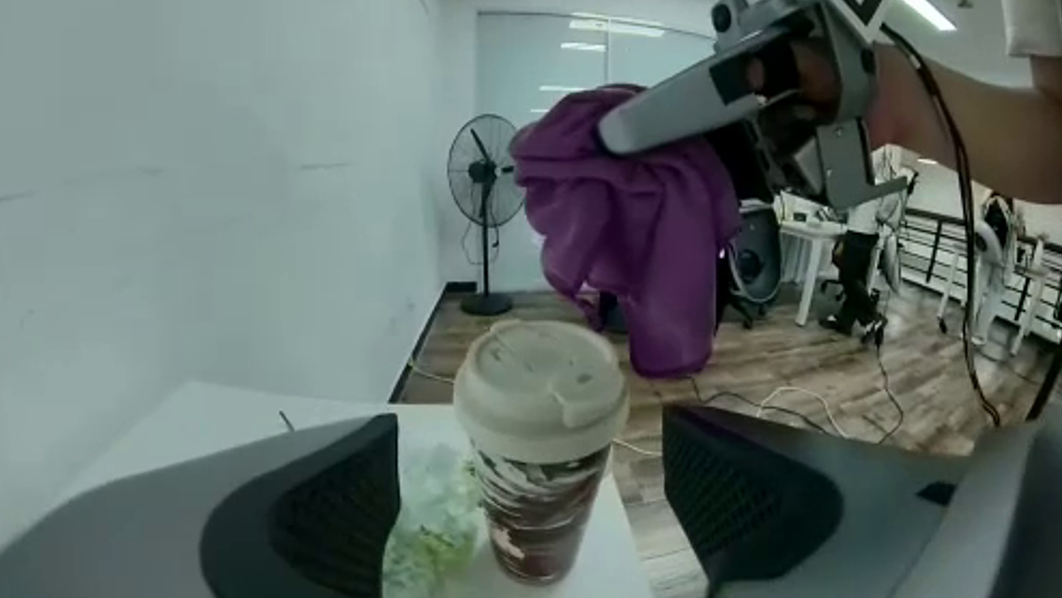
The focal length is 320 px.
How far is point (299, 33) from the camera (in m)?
0.623
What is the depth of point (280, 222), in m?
0.646
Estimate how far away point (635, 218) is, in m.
0.156
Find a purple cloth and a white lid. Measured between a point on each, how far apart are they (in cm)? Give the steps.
Purple cloth: pixel (678, 196), depth ≈ 14.8 cm
White lid: pixel (542, 388), depth ≈ 13.6 cm
Gap across the image ≈ 11.0 cm
Depth gap = 14.8 − 13.6 = 1.2 cm
Distance = √(gap across the image² + depth gap²) = √(11.0² + 1.2²) = 11.1 cm
